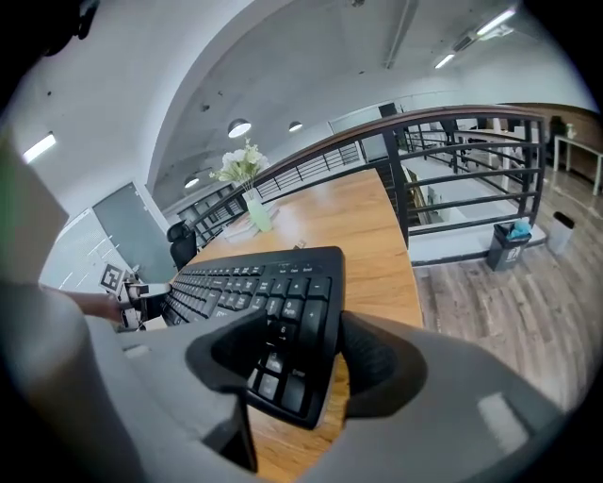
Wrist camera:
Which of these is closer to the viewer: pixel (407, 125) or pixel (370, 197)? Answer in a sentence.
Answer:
Comparing pixel (407, 125) with pixel (370, 197), the nearer to the camera is pixel (370, 197).
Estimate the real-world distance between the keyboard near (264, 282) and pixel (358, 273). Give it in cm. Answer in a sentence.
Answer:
The direct distance between the keyboard near (264, 282) and pixel (358, 273) works out to 15.3 cm.
